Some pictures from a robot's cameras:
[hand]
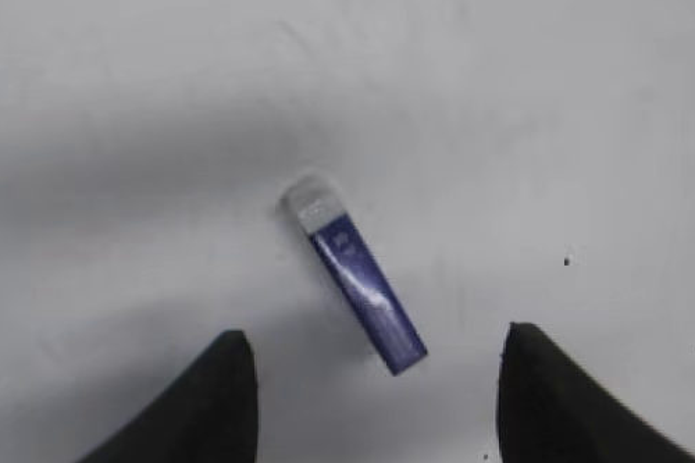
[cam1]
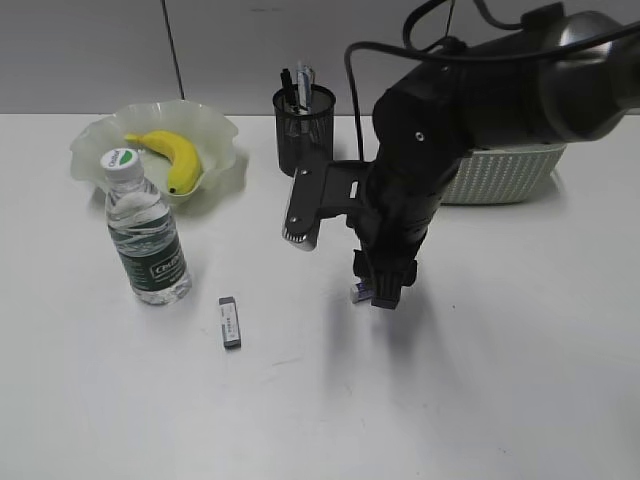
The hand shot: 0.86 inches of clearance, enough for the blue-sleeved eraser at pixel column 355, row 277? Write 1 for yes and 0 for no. 1
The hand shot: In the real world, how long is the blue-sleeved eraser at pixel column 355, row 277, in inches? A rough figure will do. 2 inches
